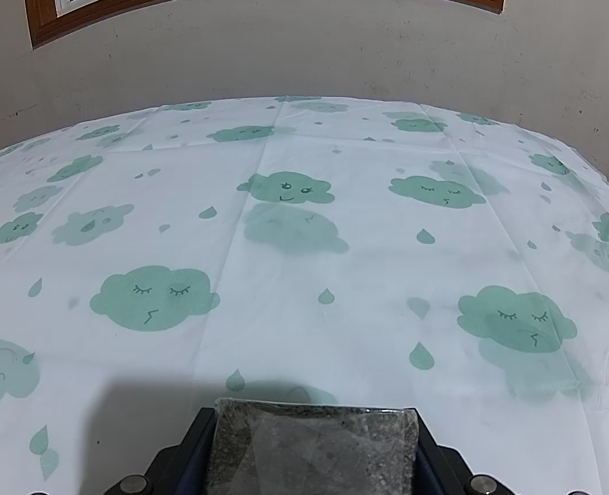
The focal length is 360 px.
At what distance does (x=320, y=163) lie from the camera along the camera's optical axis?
27.3cm

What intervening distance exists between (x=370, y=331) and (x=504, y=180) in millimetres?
215

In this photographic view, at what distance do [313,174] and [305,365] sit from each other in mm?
158

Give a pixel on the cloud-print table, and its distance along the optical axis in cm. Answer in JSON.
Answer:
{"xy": [313, 268], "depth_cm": 17.7}

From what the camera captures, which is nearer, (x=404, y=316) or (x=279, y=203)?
(x=404, y=316)

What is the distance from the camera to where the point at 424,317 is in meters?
0.153

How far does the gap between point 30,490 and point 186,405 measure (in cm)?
8.1

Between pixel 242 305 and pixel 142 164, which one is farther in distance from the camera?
pixel 142 164

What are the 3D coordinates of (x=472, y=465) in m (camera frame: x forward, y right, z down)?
(0.099, 0.061, 0.075)

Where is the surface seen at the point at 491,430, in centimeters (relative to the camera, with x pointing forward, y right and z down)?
(10.9, 7.3, 6.6)

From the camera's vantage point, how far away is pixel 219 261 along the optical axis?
183 mm

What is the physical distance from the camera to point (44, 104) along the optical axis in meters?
0.998

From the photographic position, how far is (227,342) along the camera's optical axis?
142 mm

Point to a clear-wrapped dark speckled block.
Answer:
(313, 465)

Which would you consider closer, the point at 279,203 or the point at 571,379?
the point at 571,379

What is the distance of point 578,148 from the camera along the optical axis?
39.61 inches

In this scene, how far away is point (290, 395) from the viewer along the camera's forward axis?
4.87 inches

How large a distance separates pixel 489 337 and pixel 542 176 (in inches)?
9.47

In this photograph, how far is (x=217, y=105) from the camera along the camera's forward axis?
42.1cm
